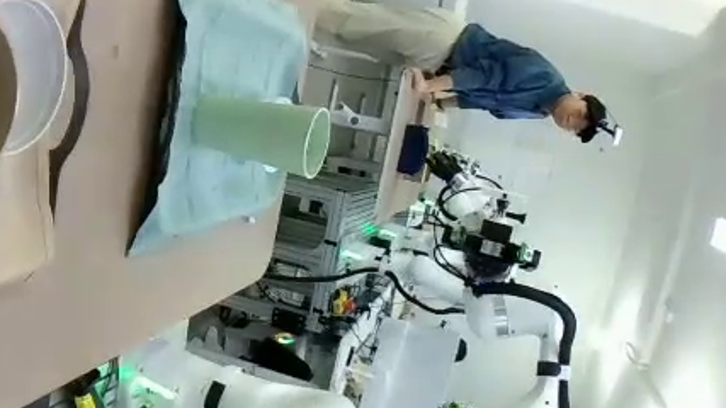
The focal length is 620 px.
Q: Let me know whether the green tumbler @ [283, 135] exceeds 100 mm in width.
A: no
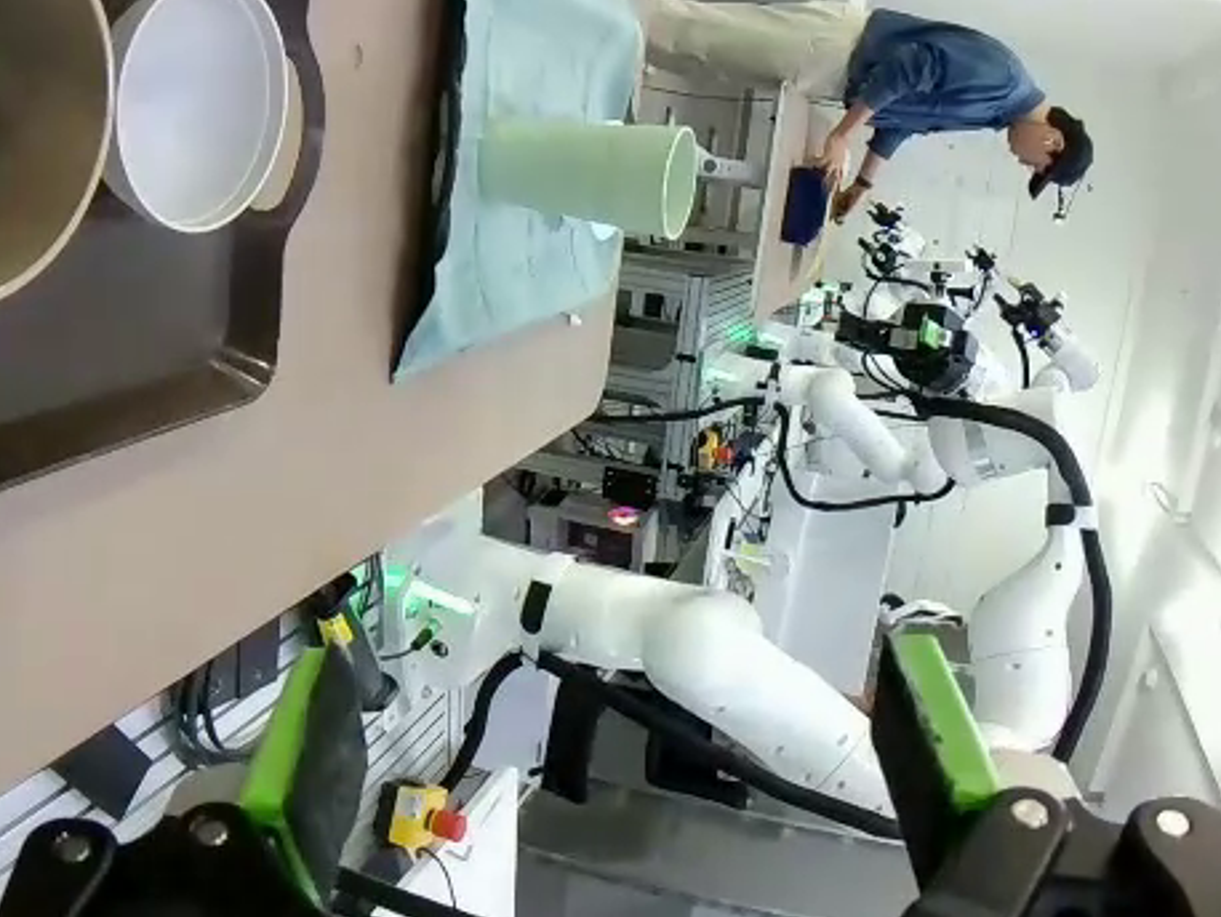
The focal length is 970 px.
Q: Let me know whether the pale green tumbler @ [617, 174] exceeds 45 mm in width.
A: yes
